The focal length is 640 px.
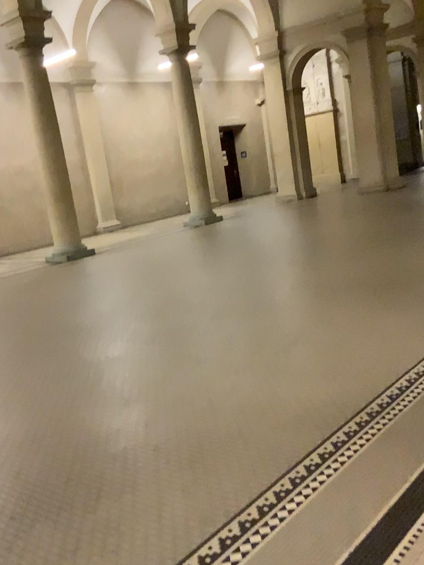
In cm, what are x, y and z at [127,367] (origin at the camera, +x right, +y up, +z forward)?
(-64, -65, 483)

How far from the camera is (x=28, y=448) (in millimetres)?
3629

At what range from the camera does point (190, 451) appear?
327 cm

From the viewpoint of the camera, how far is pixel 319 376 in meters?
4.09

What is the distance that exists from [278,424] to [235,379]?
2.72 feet

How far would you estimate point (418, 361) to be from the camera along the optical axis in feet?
13.1

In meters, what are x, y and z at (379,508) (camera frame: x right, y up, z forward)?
(0.65, -0.88, 2.52)

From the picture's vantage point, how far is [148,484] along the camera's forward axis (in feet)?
9.84

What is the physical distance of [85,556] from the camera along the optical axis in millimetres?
2492

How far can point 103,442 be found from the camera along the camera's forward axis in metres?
3.56

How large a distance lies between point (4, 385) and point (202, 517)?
107 inches

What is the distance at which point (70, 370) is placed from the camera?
4967 millimetres

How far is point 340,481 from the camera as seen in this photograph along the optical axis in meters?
2.78

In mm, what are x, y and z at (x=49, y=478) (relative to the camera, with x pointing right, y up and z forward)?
(-819, -990, 3220)
